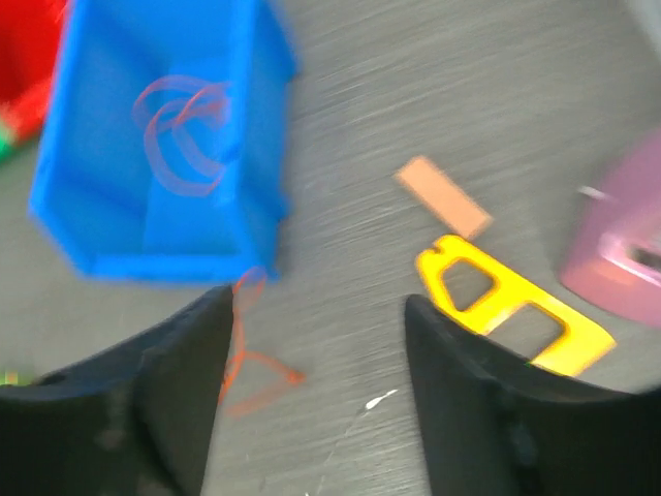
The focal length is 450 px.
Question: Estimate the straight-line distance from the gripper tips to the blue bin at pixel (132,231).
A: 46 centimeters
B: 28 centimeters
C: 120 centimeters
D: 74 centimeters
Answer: B

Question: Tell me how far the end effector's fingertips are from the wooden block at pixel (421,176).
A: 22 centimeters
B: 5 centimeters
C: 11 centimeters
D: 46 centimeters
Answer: A

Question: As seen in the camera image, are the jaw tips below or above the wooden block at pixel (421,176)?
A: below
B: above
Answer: A

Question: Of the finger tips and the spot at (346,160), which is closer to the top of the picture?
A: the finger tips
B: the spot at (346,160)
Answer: B

